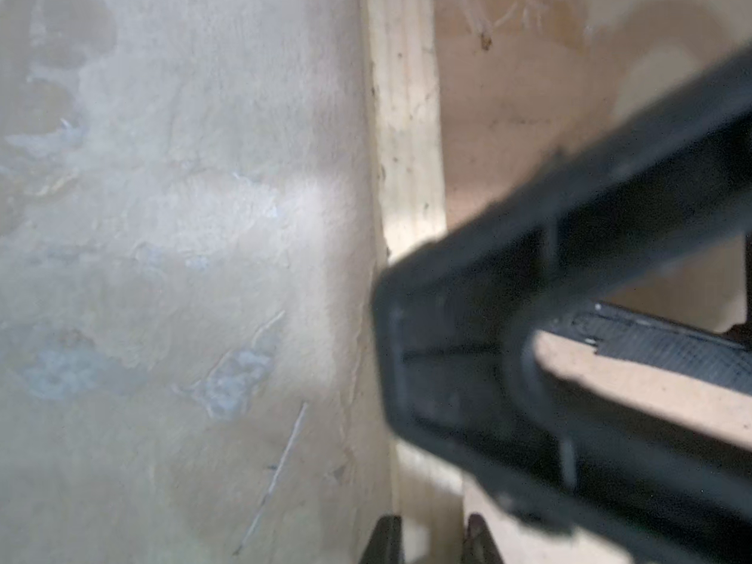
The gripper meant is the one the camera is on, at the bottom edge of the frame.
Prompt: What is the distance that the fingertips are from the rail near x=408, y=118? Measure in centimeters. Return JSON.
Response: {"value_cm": 9}

